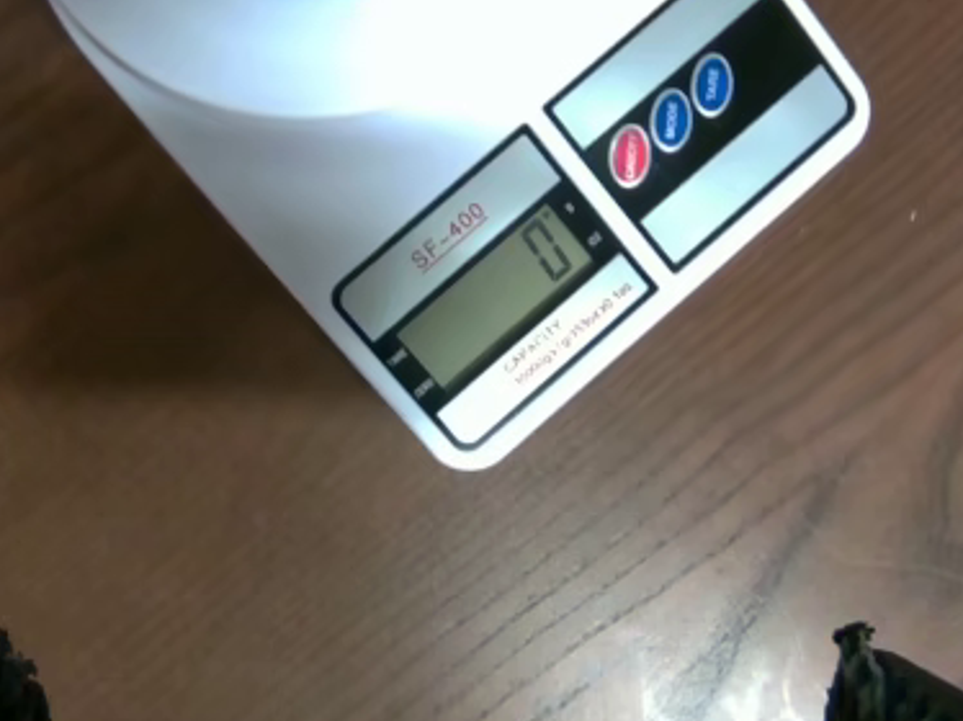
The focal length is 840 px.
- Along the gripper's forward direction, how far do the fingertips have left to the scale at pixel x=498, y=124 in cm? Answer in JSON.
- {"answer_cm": 15.1}
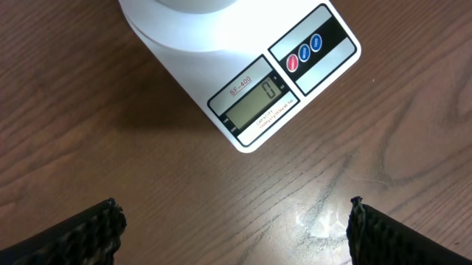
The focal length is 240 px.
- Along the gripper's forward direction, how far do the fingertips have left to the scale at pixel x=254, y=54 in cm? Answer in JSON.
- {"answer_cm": 15.1}
